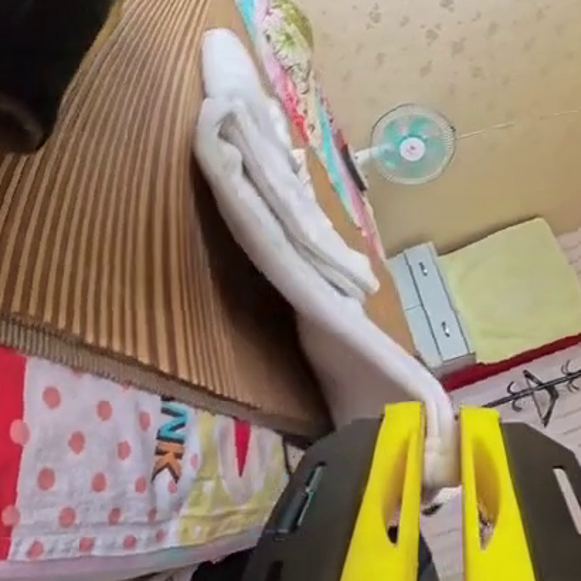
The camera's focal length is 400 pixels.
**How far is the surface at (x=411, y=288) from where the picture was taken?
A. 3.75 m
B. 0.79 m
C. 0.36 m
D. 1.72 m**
A.

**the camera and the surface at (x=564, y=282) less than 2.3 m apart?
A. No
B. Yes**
A.

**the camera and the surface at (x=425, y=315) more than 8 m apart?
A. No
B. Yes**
A.

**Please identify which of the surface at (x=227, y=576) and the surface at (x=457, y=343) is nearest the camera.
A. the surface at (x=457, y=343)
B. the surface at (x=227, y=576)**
B.

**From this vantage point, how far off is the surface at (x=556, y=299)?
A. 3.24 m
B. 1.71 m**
A.

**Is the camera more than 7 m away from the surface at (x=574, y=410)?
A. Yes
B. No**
B.

